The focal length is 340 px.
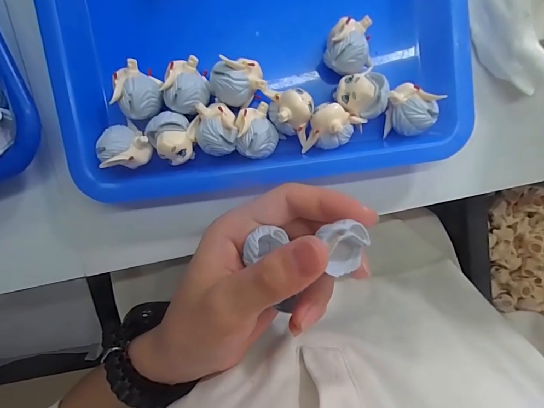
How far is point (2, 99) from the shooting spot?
0.179m

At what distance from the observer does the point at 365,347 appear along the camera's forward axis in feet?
0.634

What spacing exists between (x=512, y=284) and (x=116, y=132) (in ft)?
1.419

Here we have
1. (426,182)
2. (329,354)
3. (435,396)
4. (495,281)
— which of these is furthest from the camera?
(495,281)

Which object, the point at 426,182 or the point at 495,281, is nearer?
the point at 426,182

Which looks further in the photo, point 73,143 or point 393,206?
point 393,206

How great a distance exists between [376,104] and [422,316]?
13.5 cm

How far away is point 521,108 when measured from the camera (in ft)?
0.682

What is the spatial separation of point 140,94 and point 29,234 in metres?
0.122

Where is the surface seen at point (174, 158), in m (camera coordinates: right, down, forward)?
(-0.053, -0.025, 0.187)

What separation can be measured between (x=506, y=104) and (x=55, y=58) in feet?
0.850

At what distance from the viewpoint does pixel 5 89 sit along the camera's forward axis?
17.7 cm

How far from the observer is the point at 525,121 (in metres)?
0.210

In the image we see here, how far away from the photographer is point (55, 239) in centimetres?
21.6

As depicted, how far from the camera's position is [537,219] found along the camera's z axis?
0.372 meters

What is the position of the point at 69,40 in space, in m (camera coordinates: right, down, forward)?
(-0.107, -0.087, 0.180)

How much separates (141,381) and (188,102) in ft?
0.505

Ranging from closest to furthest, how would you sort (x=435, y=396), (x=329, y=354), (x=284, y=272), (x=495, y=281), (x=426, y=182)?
(x=284, y=272)
(x=435, y=396)
(x=329, y=354)
(x=426, y=182)
(x=495, y=281)

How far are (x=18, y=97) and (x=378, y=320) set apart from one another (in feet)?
0.800

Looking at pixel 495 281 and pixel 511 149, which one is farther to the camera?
pixel 495 281

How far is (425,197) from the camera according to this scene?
0.215 m

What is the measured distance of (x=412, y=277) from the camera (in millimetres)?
271

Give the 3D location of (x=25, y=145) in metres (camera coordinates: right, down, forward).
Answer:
(-0.131, -0.031, 0.182)
